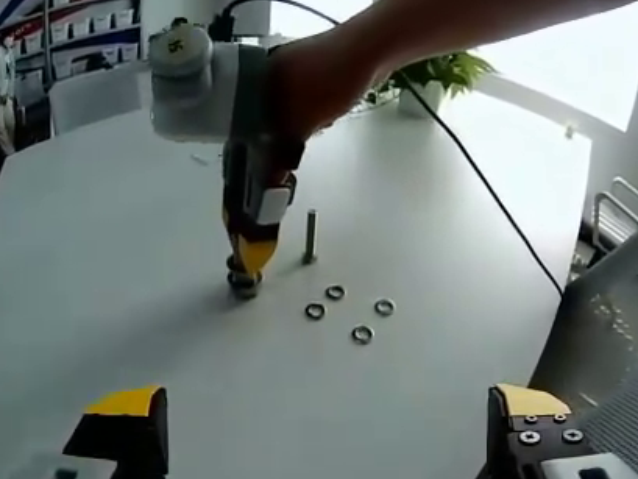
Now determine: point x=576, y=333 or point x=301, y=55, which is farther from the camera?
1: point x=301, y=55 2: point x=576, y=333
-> 2
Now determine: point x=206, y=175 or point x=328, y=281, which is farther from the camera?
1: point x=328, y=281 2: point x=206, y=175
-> 2
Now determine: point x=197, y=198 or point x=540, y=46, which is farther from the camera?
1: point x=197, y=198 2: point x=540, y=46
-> 2
